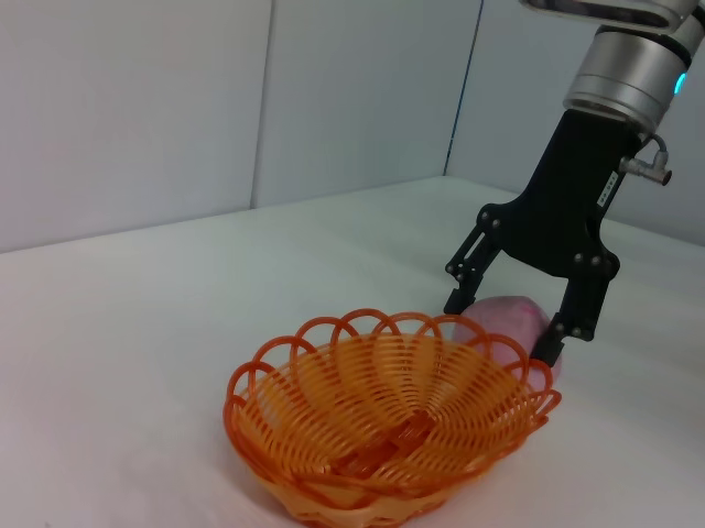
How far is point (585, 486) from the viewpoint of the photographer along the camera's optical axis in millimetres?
320

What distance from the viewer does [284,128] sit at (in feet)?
2.097

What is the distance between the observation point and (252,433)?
0.921 feet

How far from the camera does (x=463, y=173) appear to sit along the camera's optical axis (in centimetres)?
91.6

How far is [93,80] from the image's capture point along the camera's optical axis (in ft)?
1.553

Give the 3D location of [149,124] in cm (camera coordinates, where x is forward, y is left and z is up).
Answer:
(52.2, 15.1, 11.0)

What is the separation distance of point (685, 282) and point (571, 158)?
0.344 meters

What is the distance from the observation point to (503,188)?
2.927 feet

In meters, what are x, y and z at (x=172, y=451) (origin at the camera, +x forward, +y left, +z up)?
(0.298, 0.076, -0.081)

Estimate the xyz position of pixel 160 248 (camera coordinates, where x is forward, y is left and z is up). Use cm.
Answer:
(51.8, 14.2, 1.5)

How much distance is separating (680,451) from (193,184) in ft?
1.355

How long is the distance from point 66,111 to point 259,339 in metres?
0.215

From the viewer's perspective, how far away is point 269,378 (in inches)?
12.03

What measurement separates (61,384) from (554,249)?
10.58 inches

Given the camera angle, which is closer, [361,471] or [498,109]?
[361,471]

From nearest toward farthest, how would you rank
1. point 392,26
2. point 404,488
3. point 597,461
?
point 404,488, point 597,461, point 392,26

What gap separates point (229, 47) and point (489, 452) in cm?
40.1

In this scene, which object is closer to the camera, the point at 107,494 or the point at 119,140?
the point at 107,494

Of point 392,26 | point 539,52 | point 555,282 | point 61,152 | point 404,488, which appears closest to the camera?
point 404,488

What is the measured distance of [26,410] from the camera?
30.9 cm

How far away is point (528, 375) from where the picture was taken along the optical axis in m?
0.362

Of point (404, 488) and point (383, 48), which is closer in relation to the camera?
point (404, 488)

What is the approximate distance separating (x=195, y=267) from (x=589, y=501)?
305 mm
